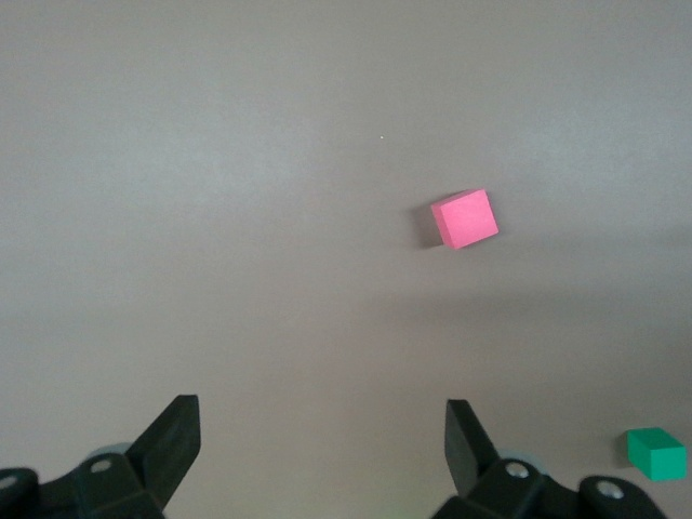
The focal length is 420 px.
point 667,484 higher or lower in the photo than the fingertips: lower
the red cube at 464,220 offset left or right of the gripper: right 15.5 centimeters
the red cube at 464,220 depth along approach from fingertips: 37.5 centimeters
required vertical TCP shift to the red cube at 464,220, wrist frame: up 8.6 centimeters
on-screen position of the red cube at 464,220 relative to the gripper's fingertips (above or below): above
